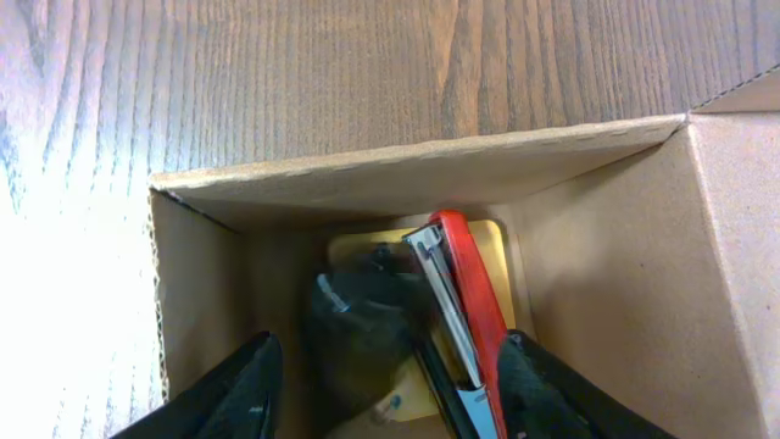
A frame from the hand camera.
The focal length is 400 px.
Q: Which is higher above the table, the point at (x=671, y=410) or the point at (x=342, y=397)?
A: the point at (x=671, y=410)
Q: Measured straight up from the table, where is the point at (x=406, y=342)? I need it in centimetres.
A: approximately 2.8 cm
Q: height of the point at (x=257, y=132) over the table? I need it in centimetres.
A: approximately 0.0 cm
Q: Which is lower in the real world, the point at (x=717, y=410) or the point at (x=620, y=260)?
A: the point at (x=620, y=260)
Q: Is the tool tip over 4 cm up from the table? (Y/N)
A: Y
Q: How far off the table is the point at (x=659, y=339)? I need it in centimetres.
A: approximately 7.8 cm
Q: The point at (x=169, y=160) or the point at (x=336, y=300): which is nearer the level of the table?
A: the point at (x=169, y=160)
